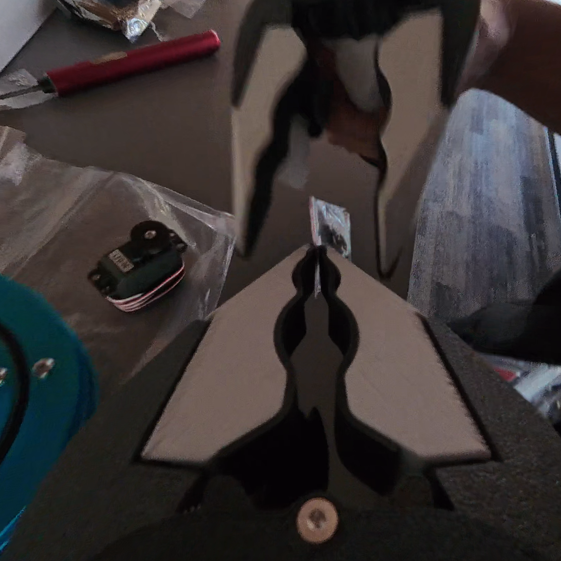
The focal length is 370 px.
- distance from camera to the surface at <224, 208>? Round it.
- 30 cm
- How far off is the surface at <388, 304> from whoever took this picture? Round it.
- 10 cm
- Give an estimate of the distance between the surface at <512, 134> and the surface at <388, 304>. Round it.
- 290 cm
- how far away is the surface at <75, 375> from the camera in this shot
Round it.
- 15 cm
